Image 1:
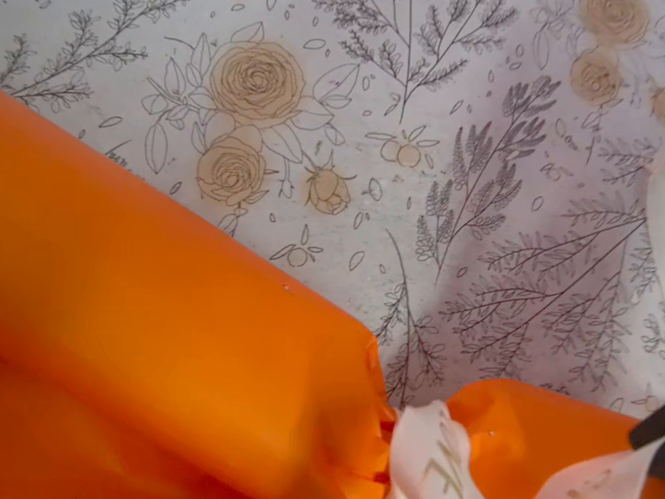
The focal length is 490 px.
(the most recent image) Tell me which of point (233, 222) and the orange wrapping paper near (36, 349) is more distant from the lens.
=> The farther one is point (233, 222).
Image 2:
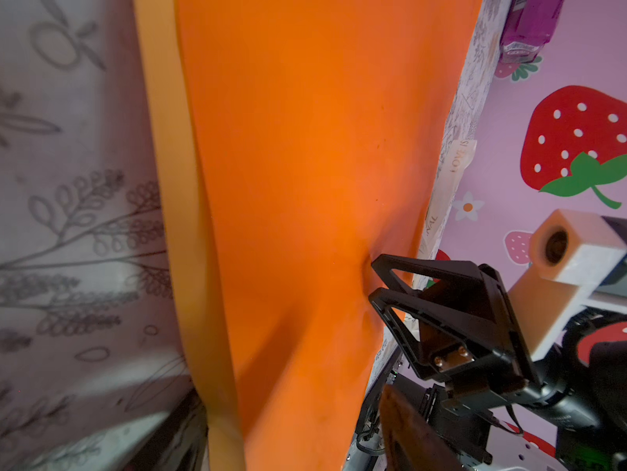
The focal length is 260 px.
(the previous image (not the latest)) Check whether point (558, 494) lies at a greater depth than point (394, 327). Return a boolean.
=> false
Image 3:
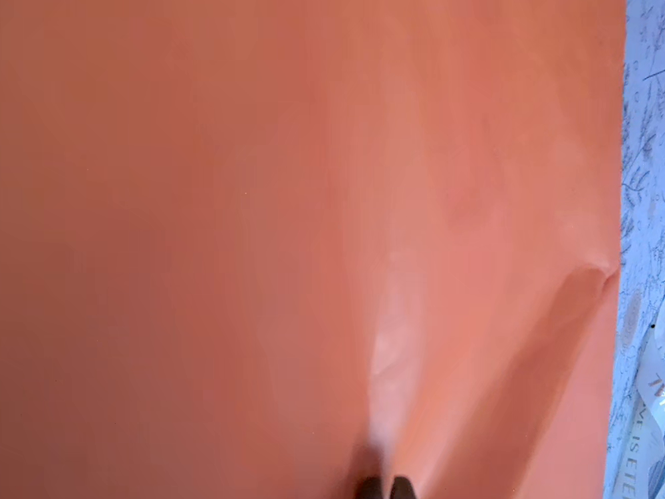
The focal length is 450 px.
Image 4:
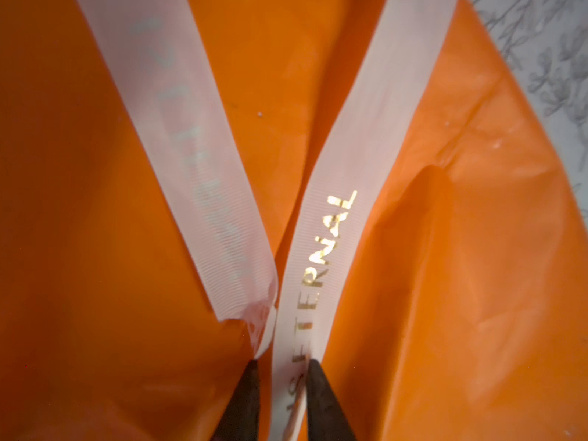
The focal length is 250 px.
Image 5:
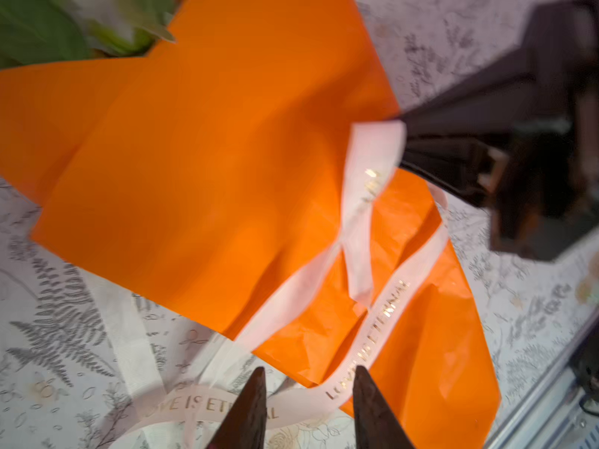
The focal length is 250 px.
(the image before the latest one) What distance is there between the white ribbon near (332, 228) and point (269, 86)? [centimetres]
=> Best guess: 4.6cm.
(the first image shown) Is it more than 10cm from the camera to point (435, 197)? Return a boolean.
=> true
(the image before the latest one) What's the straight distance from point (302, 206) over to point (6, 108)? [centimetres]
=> About 8.0cm.
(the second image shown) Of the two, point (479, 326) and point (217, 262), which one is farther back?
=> Point (479, 326) is deeper.
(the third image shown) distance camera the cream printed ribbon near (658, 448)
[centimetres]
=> Estimated at 31.2cm.
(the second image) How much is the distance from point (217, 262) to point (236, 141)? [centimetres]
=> Looks like 3.1cm.
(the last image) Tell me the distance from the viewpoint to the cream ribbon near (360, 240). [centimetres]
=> About 20.6cm.
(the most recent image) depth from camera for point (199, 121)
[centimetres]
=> Close to 17.1cm.
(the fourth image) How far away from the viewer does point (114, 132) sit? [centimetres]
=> 6.6cm from the camera.
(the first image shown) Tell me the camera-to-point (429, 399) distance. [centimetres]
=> The camera is 19.0cm from point (429, 399).
